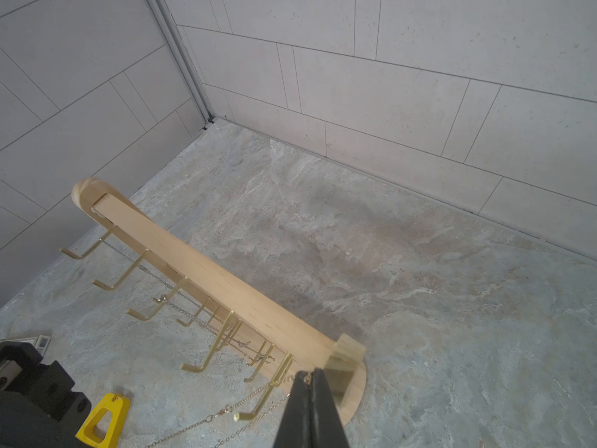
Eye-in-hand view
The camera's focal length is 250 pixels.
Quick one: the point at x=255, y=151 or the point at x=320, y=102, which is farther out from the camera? point at x=255, y=151
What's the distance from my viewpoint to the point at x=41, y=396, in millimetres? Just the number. 164
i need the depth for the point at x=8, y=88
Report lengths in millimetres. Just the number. 481
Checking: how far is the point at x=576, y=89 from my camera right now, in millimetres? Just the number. 277
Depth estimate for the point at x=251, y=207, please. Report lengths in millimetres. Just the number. 541
